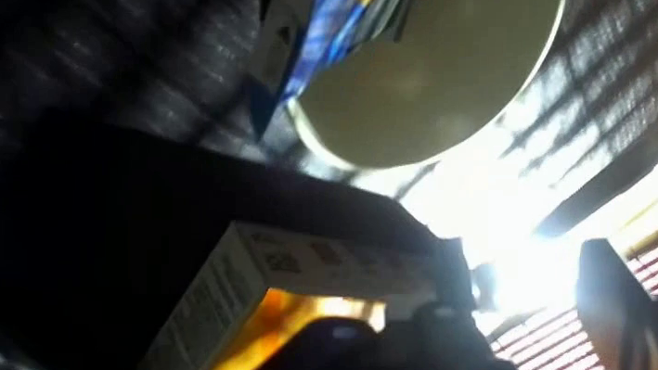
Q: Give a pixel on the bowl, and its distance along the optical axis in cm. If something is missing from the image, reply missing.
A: (x=454, y=36), 27 centimetres
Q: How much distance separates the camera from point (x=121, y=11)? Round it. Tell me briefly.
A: The depth is 25 centimetres.
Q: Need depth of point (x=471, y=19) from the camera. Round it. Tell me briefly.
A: Maybe 27 centimetres.
